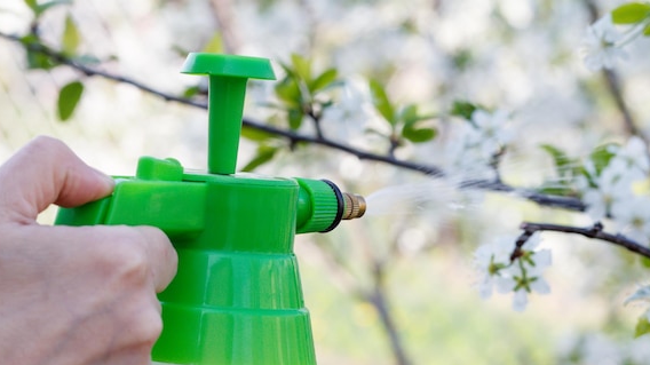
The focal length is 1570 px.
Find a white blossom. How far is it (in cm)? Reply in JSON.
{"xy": [513, 270], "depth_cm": 69.3}
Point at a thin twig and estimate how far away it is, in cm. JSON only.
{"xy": [596, 236], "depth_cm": 69.5}
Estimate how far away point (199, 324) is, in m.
0.541
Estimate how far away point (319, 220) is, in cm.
58.3
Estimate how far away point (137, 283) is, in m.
0.510
